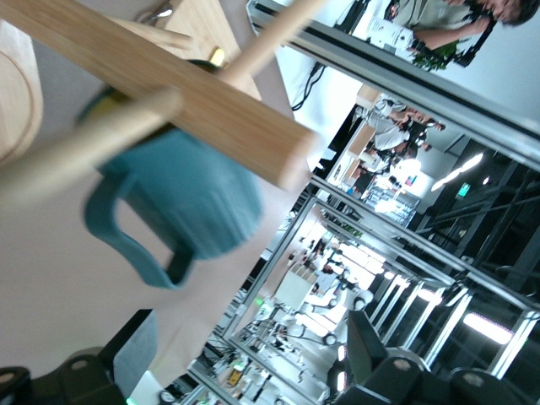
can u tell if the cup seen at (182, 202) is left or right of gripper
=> left
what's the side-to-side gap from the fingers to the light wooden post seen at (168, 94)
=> 1.0 inches left
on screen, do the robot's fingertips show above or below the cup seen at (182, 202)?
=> below
